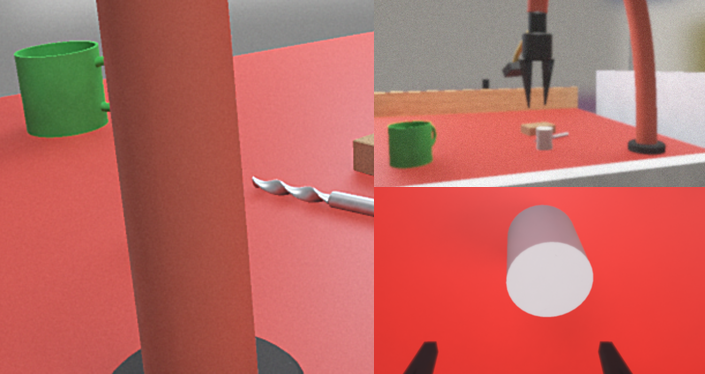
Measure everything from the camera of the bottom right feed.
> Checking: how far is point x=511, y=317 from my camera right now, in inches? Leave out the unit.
9.2
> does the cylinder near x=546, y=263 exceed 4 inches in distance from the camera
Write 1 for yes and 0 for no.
1
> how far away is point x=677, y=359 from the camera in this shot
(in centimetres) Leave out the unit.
26.5
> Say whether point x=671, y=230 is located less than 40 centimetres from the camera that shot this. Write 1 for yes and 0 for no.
1
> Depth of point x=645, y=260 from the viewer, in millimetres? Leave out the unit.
217
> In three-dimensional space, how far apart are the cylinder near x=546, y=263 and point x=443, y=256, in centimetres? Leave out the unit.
8.2
